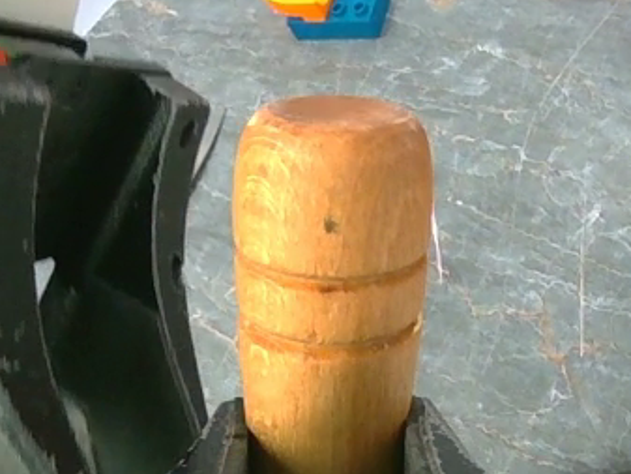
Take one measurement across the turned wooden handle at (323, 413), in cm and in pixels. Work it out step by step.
Actual size ≈ 2.5 cm
Edges: (246, 413), (407, 413)
Apparent size = 407 - 246 = 161 px
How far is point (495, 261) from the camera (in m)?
0.448
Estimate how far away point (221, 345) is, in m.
0.499
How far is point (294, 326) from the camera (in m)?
0.115
